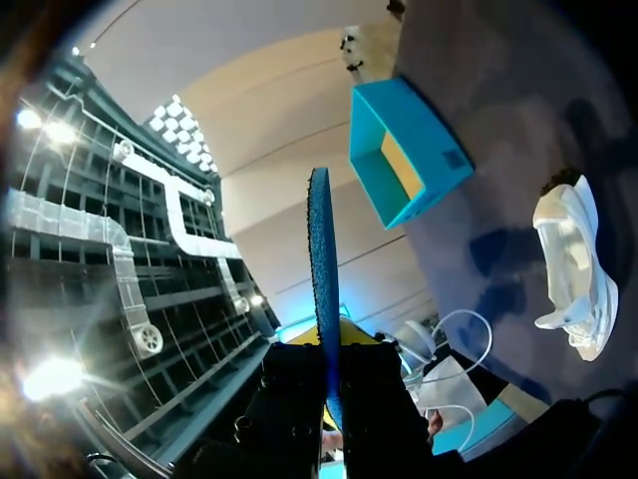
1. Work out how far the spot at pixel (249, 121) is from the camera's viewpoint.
Approximately 1.78 m.
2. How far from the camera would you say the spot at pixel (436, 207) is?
Approximately 0.57 m.
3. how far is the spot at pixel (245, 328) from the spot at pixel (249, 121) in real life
Approximately 7.54 m.
